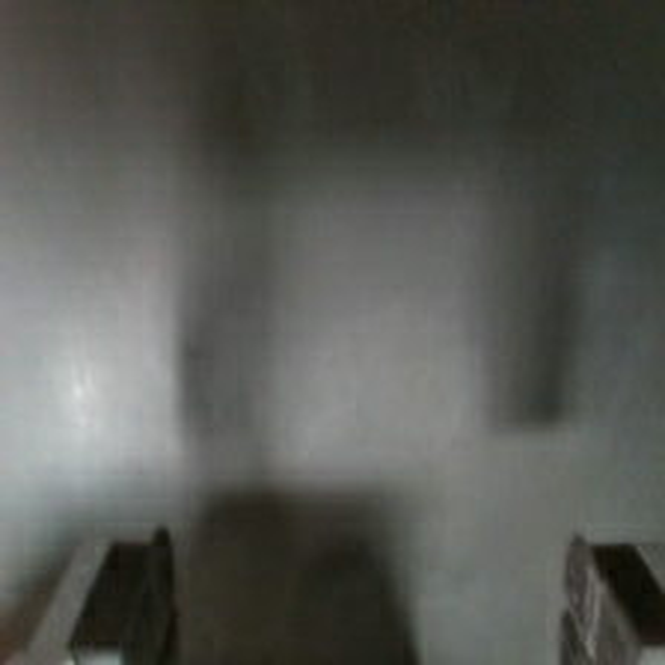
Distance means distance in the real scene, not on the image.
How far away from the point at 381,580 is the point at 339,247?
4.7cm

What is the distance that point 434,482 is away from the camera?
0.10m

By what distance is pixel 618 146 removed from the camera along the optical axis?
0.285ft

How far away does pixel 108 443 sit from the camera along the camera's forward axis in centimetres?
10.0

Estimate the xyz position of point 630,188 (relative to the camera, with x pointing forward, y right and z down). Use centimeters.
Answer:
(8.9, 5.5, -1.5)

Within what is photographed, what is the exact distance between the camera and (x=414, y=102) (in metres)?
0.08

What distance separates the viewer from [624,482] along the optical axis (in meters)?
0.10

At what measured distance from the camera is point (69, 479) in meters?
0.10

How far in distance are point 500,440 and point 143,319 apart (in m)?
0.07

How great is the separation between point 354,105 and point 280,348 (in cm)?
3.1

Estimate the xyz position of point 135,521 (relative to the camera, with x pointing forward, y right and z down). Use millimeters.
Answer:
(105, -45, 24)

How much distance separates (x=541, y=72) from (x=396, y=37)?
26 mm

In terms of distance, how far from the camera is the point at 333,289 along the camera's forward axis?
0.09 m

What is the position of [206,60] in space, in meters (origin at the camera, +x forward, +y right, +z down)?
(0.081, -0.023, -0.026)

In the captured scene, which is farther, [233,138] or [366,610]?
[366,610]

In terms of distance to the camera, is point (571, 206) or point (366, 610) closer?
point (571, 206)

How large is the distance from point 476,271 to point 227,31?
0.05 metres

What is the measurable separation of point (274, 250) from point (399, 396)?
1.21 inches

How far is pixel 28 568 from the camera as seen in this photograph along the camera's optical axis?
10.5cm

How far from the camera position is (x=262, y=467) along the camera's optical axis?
0.335 ft
